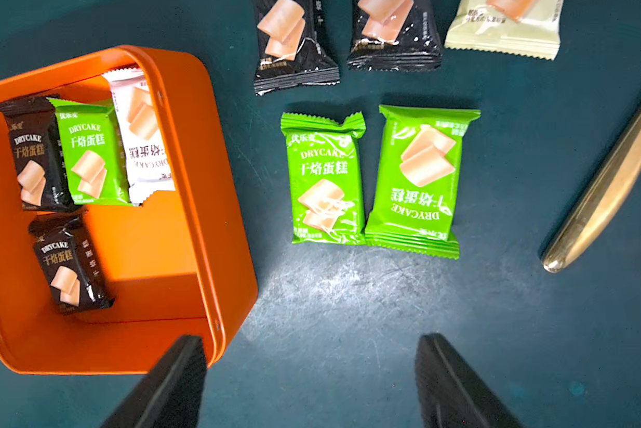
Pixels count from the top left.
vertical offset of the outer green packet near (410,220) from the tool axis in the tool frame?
The TCP, moving up or down in the tool frame to center on the outer green packet near (410,220), needs to go 3 cm down.
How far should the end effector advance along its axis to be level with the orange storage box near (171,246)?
15 cm ahead.
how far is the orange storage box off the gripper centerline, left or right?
Looks like 10 cm left.
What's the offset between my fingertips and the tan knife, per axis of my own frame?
17 cm right, 1 cm up and 10 cm forward to reach the tan knife.
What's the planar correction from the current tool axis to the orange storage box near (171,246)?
In the gripper frame, pointing the fingers straight at the orange storage box near (171,246) calls for a shift of 10 cm left and 9 cm down.
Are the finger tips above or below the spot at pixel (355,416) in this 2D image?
In the 2D image, the finger tips are above the spot at pixel (355,416).
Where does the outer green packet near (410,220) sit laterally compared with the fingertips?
Around 6 cm right.
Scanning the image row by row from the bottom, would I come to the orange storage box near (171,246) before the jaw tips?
No.
